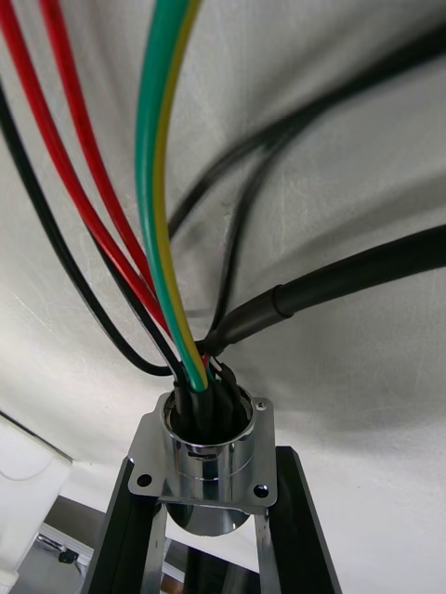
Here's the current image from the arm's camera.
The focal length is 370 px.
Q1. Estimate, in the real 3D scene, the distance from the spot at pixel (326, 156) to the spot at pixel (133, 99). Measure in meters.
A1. The distance is about 0.041 meters.

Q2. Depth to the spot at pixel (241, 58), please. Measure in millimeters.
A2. Approximately 61 millimeters.

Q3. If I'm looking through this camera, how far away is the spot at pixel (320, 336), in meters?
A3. 0.097 meters or so.

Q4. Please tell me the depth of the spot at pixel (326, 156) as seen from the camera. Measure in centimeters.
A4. Approximately 6.6 centimeters.

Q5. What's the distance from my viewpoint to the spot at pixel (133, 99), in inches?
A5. Depth: 2.9 inches.

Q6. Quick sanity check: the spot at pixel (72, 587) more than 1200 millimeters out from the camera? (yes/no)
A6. Yes

